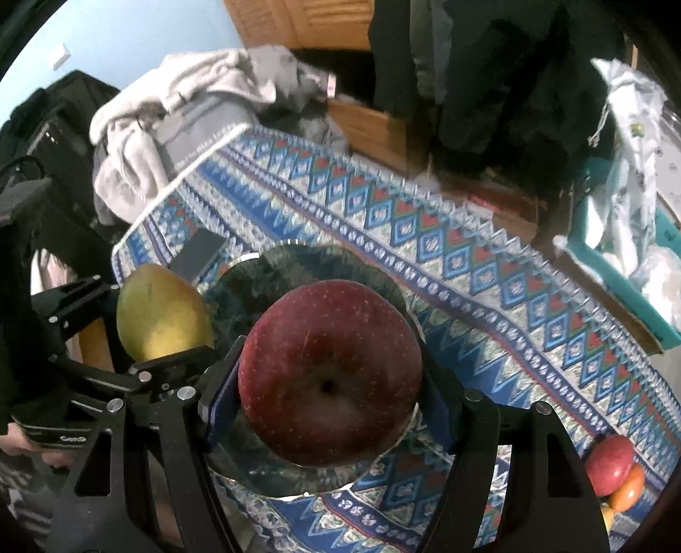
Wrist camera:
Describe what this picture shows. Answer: A black gripper has its fingers on either side of a dark red apple above a glass plate, with other fruit on a blue patterned tablecloth and clothes piled in the background.
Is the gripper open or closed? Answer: Open, with its fingers spread wide.
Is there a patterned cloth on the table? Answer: Yes, a mostly blue one.
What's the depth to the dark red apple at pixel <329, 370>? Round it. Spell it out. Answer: eight centimetres
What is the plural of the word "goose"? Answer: Geese.
